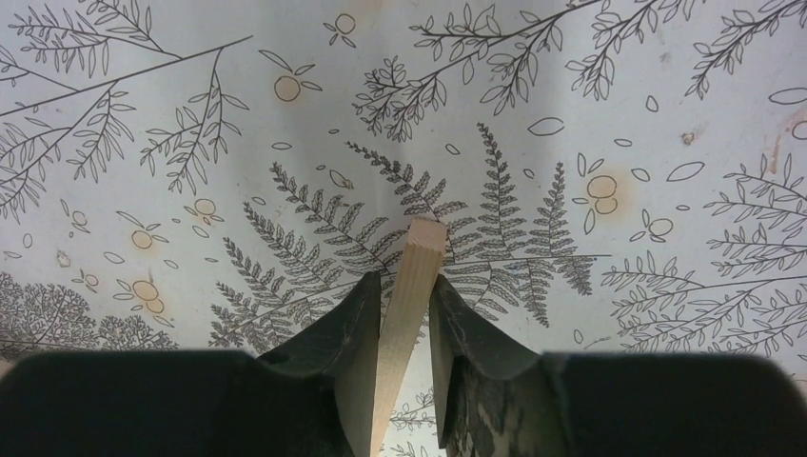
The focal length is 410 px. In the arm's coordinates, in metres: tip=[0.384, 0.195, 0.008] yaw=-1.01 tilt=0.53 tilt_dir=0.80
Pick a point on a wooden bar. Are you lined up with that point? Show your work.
Wooden bar: pixel (411, 286)
Where the gripper would land: (405, 283)
Gap right in the picture ≈ 0.004 m
Gap up in the picture ≈ 0.007 m
Picture right, in the arm's axes = (cos(yaw), sin(yaw)) = (cos(-1.01), sin(-1.01)) = (0.532, -0.847)
Picture up, in the arm's axes = (-sin(yaw), cos(yaw)) = (0.847, 0.532)
Move = gap right · picture right + gap up · picture up = 0.004 · (0.532, -0.847) + 0.007 · (0.847, 0.532) = (0.008, 0.000) m
Target = tip + move = (0.384, 0.195) + (0.008, 0.000) = (0.392, 0.195) m
Length of the move = √(0.008² + 0.000²) = 0.008 m
Lined up (within 0.02 m)? 0.008 < 0.02, so yes
